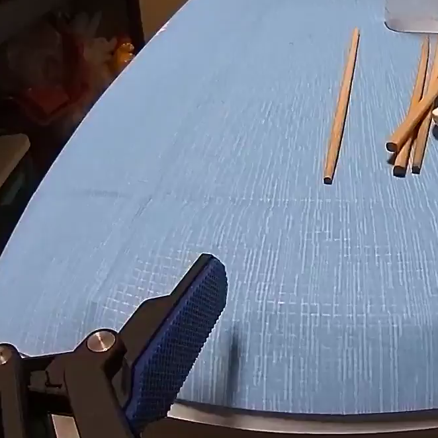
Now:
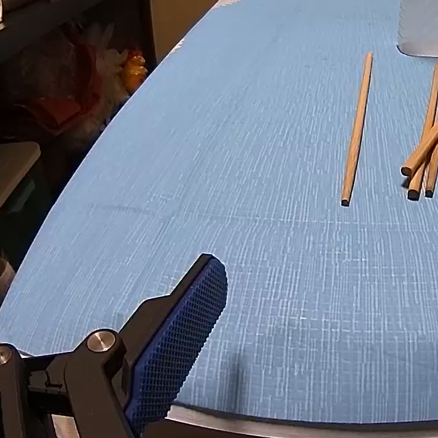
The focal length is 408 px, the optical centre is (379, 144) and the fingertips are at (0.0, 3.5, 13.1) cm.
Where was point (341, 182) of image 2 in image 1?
[323, 159]
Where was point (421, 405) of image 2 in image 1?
[407, 394]
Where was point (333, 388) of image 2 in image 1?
[313, 376]
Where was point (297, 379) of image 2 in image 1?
[275, 367]
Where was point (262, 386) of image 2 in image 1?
[238, 375]
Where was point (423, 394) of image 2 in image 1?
[409, 382]
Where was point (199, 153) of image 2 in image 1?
[178, 133]
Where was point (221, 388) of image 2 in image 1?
[203, 379]
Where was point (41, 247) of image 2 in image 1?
[21, 236]
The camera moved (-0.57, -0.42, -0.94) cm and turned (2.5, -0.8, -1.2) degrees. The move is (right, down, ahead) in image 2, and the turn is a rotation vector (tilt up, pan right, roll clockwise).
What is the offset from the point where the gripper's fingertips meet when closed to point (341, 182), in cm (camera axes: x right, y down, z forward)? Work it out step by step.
Same point in image 1: (323, 159)
Lens distortion: small
Corrected for the turn = (323, 159) rotated by (-2.5, 0.8, 1.2) degrees = (328, 176)
Shift in x = 328 - 341 = -13 px
Pixels from centre = 328 - 379 = -51 px
Depth = (focal length * move right - pixels from centre * move ahead) / shift = (408 * (-0.57) - (-51) * (-0.94)) / (-13) = (-232.56 - 47.94) / (-13) = -280.5 / (-13) = 21.6 cm
Right of the camera = (x - centre x) * depth / focal length = (341 - 379) * 21.6 / 408 = -2.0 cm
Down from the camera = (y - centre y) * depth / focal length = (182 - 144) * 21.6 / 408 = 2.0 cm
Offset = (right, down, depth) - fingertips = (-2.0, 2.0, 21.6) - (0.0, 3.5, 13.1) = (-2.0, -1.5, 8.5) cm
Between the fingers? no
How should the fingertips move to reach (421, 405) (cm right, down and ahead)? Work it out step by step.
Same point in image 1: (407, 394)
Lens distortion: too large to triangulate
Estimated depth: about 12.2 cm
Right of the camera: about 1.5 cm
Down from the camera: about 9.2 cm
Offset = (right, down, depth) - fingertips = (1.5, 9.2, 12.2) - (0.0, 3.5, 13.1) = (1.5, 5.7, -0.9) cm
Between the fingers? no
